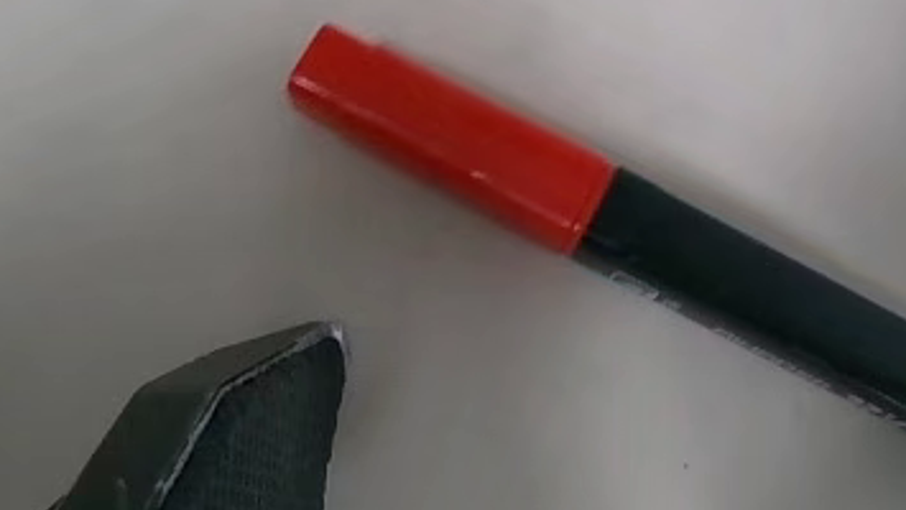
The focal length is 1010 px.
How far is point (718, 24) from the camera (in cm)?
13.2
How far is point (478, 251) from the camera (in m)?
0.122
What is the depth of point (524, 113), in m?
0.125
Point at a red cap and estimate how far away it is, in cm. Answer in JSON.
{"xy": [542, 182], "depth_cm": 11.0}
